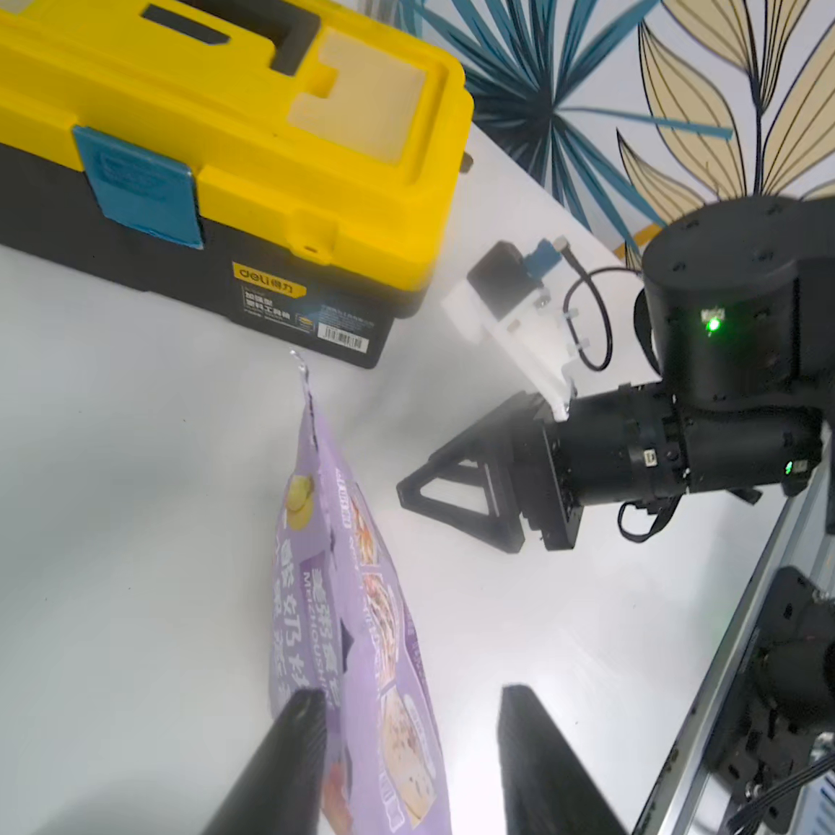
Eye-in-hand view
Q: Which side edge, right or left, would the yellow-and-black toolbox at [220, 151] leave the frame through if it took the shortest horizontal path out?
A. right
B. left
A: B.
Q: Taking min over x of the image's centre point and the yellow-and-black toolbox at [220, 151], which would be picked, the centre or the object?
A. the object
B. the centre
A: A.
